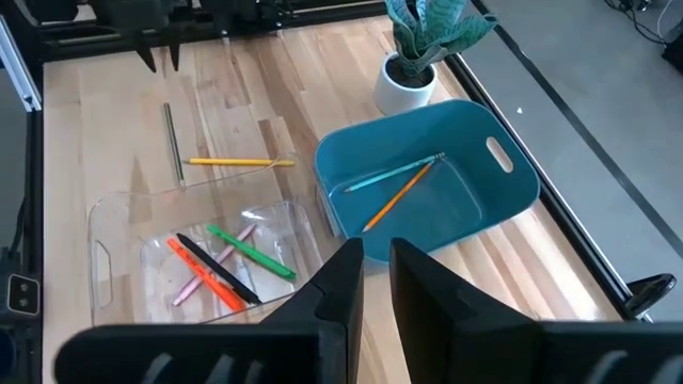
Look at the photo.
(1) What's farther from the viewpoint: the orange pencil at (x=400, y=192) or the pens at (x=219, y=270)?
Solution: The orange pencil.
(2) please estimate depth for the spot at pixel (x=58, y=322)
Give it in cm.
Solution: 41 centimeters.
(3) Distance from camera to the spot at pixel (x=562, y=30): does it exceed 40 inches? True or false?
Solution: True.
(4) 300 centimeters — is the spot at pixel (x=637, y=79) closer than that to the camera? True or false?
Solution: True.
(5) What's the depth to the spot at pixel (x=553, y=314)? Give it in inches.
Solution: 19 inches.
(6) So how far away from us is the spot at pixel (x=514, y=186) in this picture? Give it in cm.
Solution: 49 centimeters.
